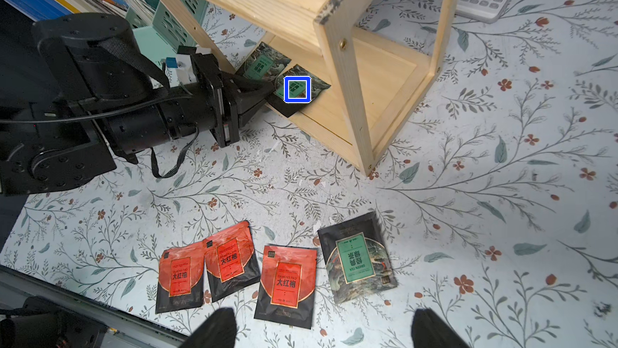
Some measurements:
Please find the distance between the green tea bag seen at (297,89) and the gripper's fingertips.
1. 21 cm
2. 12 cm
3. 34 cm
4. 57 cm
3
